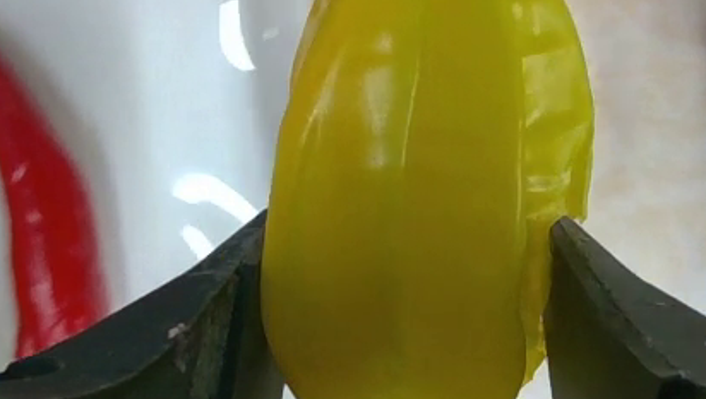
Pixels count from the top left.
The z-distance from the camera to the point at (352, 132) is 0.11 m.
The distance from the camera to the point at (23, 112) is 0.22 m.
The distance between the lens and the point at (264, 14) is 0.26 m.
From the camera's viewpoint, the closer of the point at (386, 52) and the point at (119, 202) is the point at (386, 52).
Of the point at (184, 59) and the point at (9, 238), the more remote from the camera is the point at (184, 59).
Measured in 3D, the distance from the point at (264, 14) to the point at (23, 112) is 0.09 m.
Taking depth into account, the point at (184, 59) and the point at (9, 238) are 0.08 m apart.
